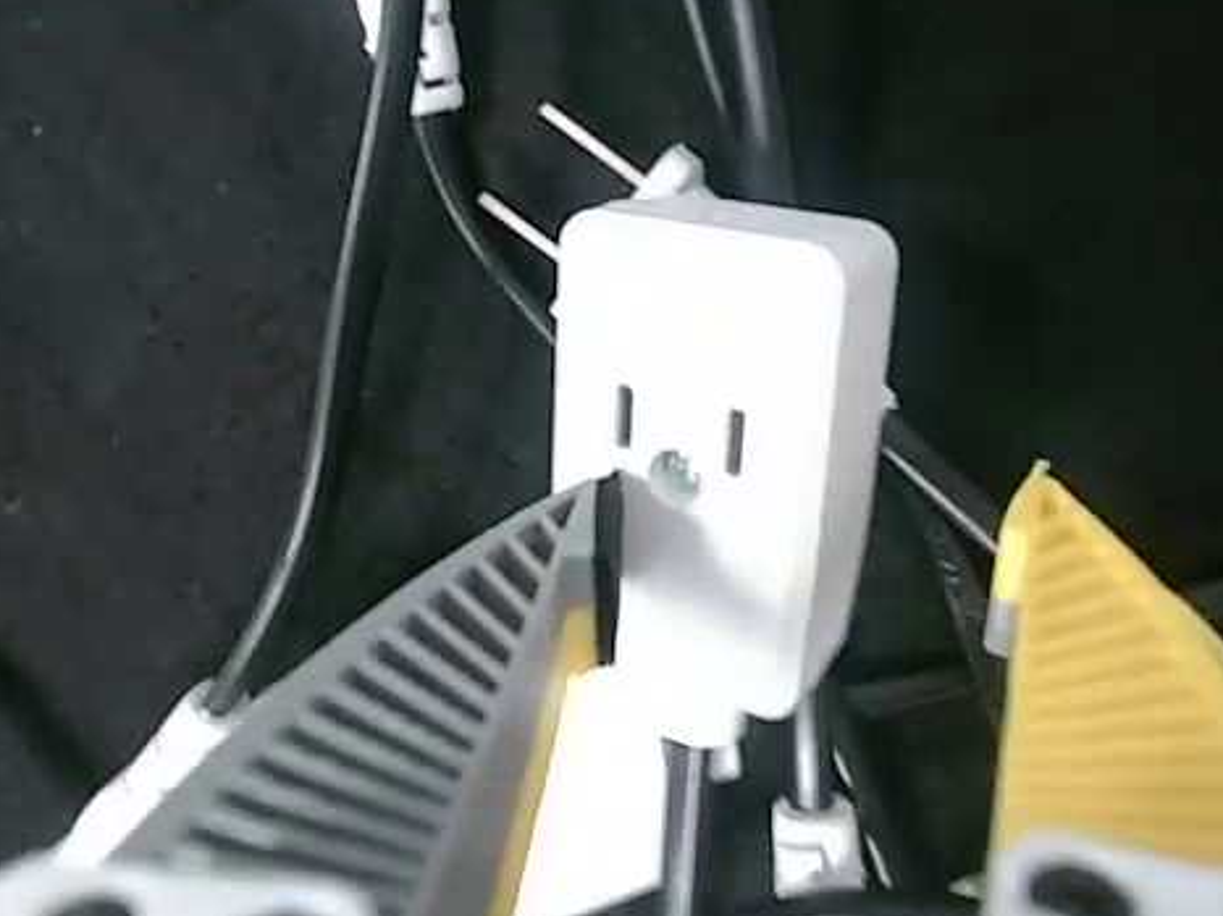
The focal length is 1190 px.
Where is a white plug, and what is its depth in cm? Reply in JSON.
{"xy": [725, 326], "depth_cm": 10.8}
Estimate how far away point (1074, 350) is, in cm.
13.8
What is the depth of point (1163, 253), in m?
0.136
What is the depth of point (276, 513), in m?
0.149
